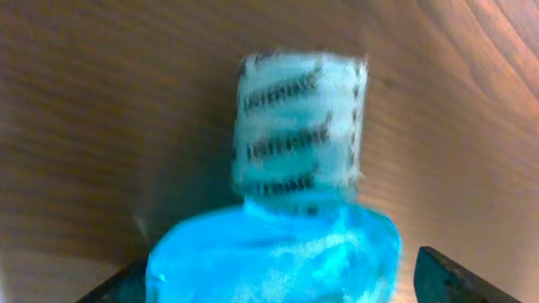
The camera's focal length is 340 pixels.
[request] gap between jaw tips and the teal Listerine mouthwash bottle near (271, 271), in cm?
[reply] 1.7 cm
